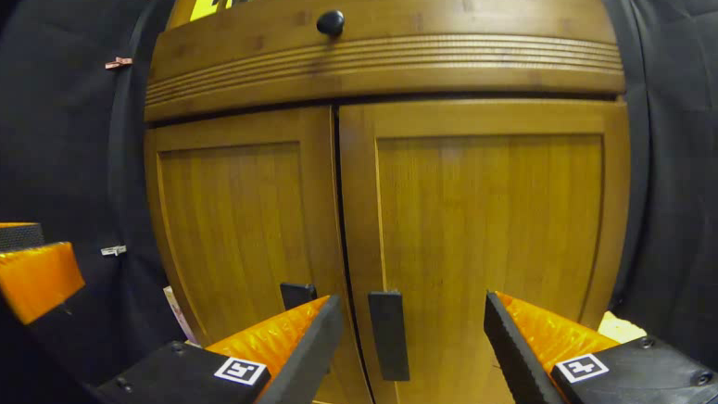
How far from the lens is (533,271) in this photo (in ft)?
0.768

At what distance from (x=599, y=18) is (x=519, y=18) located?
0.326 feet

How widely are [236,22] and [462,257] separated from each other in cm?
35.7

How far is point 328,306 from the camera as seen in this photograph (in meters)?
0.146

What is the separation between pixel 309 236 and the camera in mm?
277

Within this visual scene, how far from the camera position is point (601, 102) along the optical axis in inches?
7.19

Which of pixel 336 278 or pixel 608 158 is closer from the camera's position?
pixel 608 158

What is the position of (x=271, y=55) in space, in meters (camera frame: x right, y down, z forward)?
(-0.091, -0.155, 0.246)

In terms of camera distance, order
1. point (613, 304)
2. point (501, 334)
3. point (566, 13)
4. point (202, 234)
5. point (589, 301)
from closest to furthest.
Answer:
point (501, 334), point (566, 13), point (589, 301), point (202, 234), point (613, 304)

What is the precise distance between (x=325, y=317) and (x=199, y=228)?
0.246 meters

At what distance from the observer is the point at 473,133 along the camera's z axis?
21.9 centimetres

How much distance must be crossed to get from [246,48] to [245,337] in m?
0.284

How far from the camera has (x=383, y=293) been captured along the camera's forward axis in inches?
10.06

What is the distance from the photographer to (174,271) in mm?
337

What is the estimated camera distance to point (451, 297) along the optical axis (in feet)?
0.848

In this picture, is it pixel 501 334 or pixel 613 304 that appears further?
pixel 613 304

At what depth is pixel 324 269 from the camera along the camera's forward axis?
28.2 cm

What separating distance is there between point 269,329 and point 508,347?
3.98 inches

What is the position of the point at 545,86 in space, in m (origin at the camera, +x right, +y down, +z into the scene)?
(0.157, -0.109, 0.198)

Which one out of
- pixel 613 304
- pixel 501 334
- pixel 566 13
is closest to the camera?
pixel 501 334

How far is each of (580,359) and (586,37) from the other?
0.298 metres

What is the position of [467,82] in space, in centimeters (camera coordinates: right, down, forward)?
(8.7, -11.1, 21.2)

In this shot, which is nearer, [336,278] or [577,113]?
[577,113]
